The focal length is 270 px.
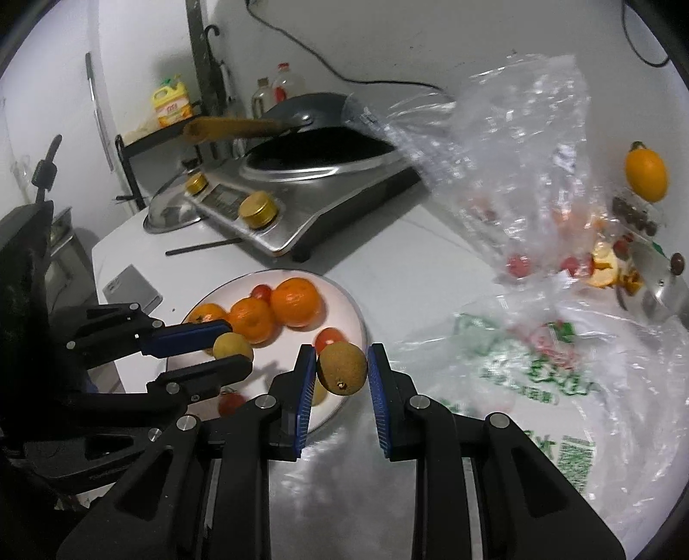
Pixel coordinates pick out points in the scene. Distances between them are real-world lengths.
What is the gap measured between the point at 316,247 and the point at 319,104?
0.899 feet

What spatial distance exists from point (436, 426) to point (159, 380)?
12.6cm

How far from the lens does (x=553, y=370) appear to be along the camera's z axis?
0.175 meters

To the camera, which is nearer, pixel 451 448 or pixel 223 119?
pixel 451 448

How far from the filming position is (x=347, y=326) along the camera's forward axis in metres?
0.219

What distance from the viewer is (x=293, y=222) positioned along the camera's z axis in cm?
25.3

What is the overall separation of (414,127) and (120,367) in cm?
51.9

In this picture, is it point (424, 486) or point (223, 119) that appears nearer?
point (424, 486)

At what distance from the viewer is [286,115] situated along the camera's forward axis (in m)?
0.395

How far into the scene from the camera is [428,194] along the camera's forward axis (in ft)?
1.431

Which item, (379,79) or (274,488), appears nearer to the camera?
(274,488)

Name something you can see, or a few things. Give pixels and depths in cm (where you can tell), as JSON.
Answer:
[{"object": "pot lid", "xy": [659, 284]}, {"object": "brown round fruit", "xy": [342, 366], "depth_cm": 11.4}, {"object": "printed bag", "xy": [538, 366], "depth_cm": 18.2}]

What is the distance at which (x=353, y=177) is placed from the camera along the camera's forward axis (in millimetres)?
303

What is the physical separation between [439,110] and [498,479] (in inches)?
18.27

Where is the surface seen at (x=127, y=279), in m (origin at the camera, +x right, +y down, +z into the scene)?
(-0.355, -0.003, 0.336)

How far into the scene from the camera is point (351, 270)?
0.306 metres

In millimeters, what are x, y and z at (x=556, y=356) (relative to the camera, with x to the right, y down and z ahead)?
(191, 67, 170)

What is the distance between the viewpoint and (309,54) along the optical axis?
21.08 inches
